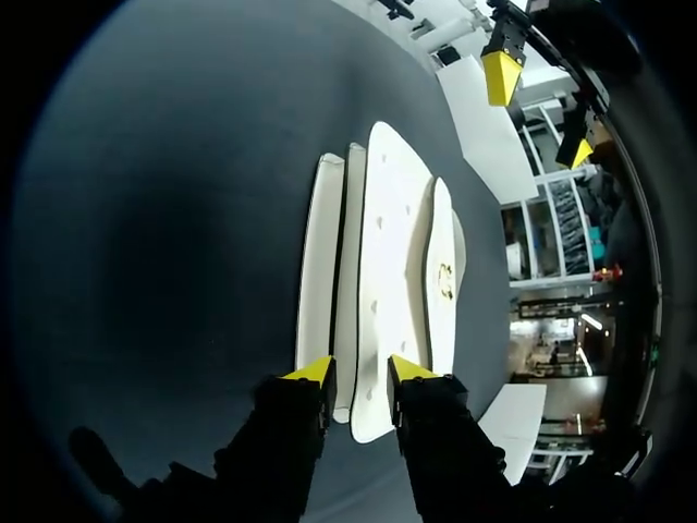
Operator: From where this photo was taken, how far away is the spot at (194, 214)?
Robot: 10.6 centimeters
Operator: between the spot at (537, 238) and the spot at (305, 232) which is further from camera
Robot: the spot at (537, 238)
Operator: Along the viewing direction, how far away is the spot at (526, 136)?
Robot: 216.7 centimeters
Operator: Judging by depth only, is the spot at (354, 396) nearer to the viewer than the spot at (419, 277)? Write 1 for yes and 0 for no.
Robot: 1
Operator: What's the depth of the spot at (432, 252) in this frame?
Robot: 15.7 centimeters
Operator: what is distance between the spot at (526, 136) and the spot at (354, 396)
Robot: 363.2 centimeters
